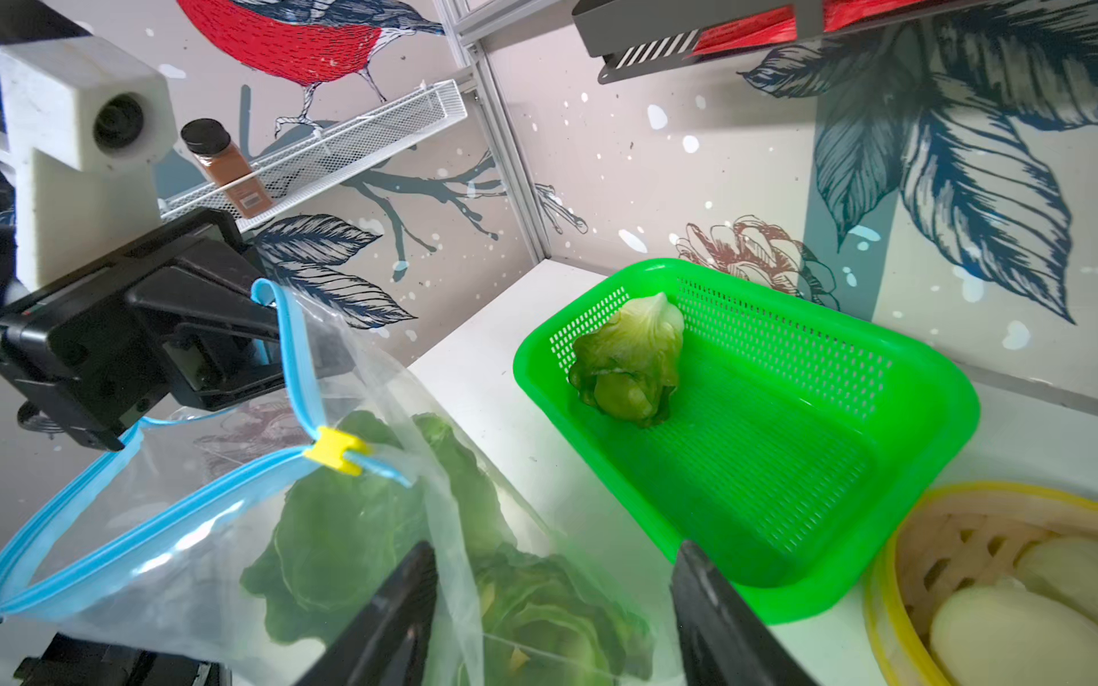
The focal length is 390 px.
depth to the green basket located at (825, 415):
40 cm
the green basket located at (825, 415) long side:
37 cm
